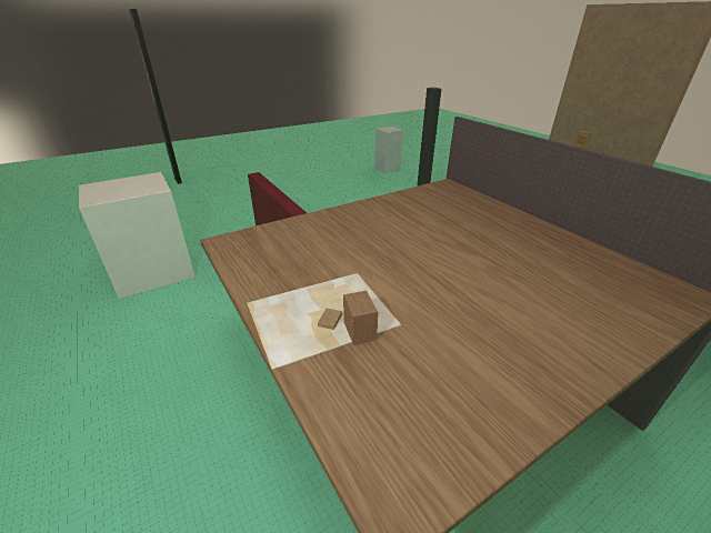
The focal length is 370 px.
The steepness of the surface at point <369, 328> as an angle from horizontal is 90°.
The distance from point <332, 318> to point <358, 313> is 0.124 meters.
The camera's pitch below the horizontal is 33°.
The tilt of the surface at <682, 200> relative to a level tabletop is 90°.
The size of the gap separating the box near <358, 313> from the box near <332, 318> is 0.014 meters.
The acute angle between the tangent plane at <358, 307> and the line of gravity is 90°.
